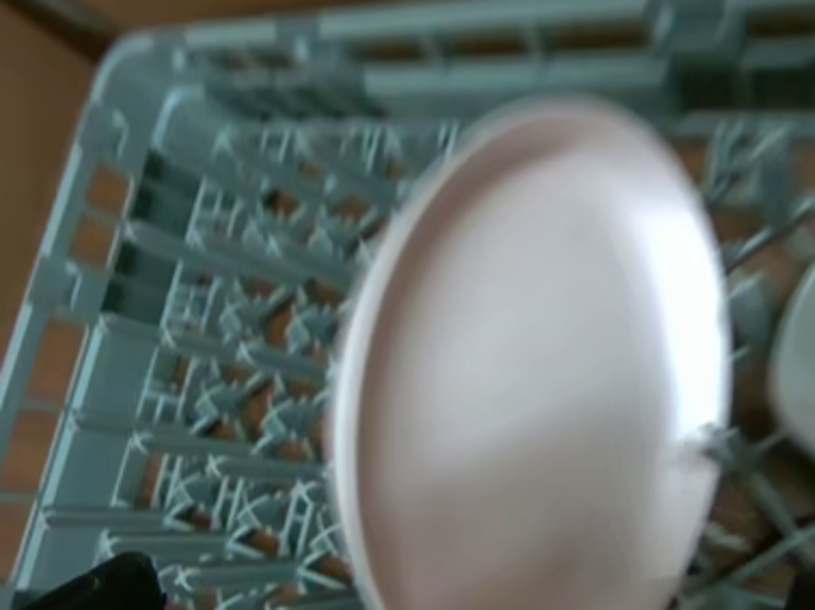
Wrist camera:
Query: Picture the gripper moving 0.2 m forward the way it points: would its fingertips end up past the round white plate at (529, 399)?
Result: yes
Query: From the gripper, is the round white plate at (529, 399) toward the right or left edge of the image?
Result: right
